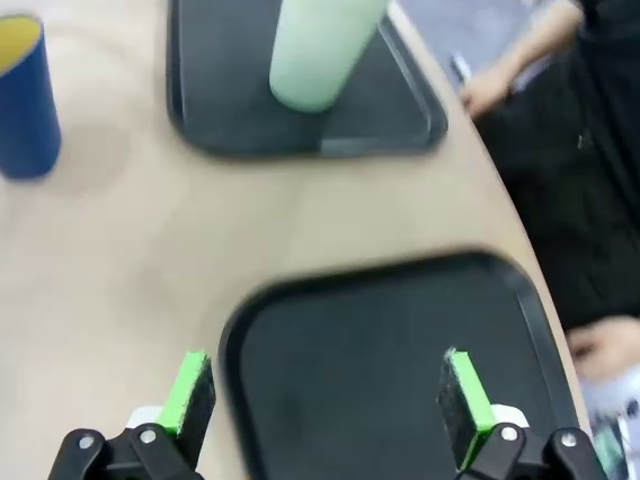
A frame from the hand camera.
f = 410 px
| the point at [246, 104] distance from viewpoint | 335 mm |
| front-most of the point at [355, 227], the point at [143, 323] | the point at [143, 323] |
| true distance the point at [453, 229] to the point at [296, 440] | 213 mm |
| the point at [453, 229] distance from viewpoint | 336 mm |
| the point at [74, 38] depth estimate | 330 mm |
